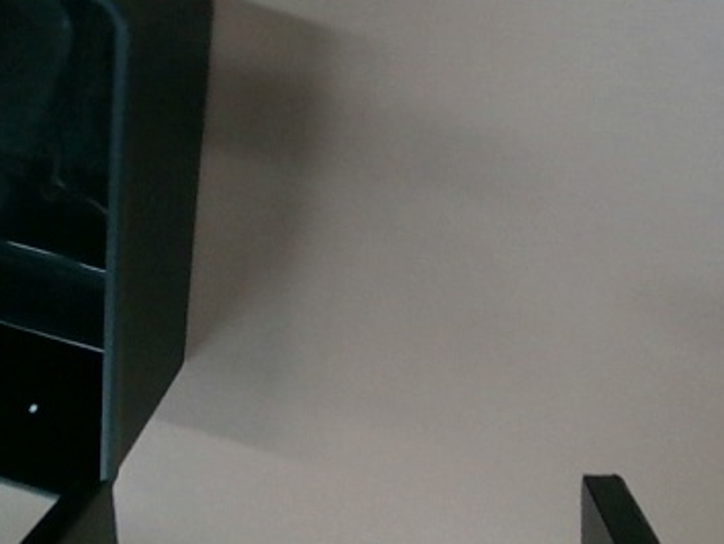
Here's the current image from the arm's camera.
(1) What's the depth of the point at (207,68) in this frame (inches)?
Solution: Estimated at 14.8 in.
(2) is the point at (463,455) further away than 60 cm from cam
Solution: No.
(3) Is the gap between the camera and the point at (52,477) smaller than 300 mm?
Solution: No.
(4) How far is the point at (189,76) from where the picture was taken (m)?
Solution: Somewhere near 0.345 m.
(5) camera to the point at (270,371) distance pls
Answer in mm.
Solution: 453 mm.
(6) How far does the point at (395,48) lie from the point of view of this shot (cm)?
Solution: About 35.9 cm.
